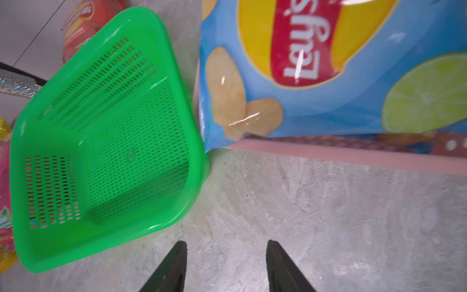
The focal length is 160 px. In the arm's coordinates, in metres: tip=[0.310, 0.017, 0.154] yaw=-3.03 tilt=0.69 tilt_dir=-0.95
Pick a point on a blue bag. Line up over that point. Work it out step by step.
Blue bag: pixel (328, 76)
Spot straight below the gripper: (265, 207)
Gap right in the picture: about 0.058 m
Gap up in the picture: about 0.095 m
Picture right, in the arm's axes = (cos(yaw), sin(yaw)) = (cos(-3.03), sin(-3.03)) = (-0.994, -0.111)
Picture up, in the arm's axes = (-sin(yaw), cos(yaw)) = (0.111, -0.994)
Move = gap right * picture right + gap up * picture up = 0.058 * (-0.994, -0.111) + 0.095 * (0.111, -0.994) = (-0.047, -0.101) m
New position = tip + move = (0.310, 0.017) + (-0.047, -0.101) = (0.263, -0.084) m
Distance to move = sqrt((-0.047)^2 + (-0.101)^2) = 0.111 m
Lined up before the move (within 0.02 m)? 0.111 >= 0.02, so no
